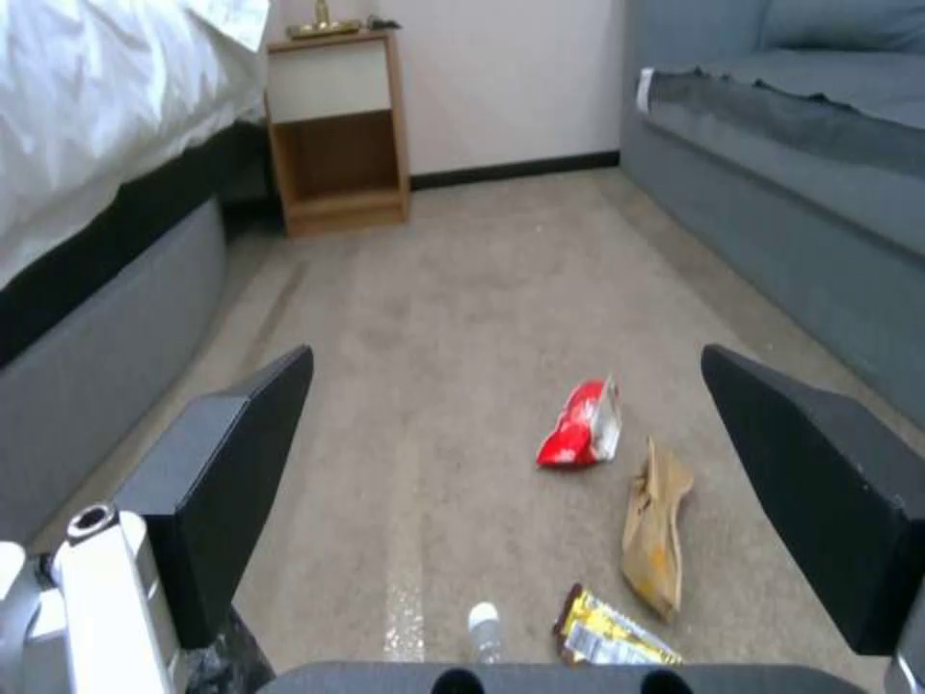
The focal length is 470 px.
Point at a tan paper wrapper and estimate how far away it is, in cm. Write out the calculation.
Position in the image: (655, 527)
Edges: (624, 526), (678, 531)
Size in the image = √((678 - 624)² + (531 - 526)²) = 54 px
Actual size ≈ 6.5 cm
Distance = focal length × actual size / size in the image = 470 × 6.5 / 54 = 56.6 cm
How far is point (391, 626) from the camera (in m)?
0.521
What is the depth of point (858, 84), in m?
0.829
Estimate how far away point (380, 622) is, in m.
0.526
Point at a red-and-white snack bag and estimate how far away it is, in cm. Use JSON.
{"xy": [579, 425], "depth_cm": 68.0}
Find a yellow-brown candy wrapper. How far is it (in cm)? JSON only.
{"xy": [606, 632], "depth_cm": 48.7}
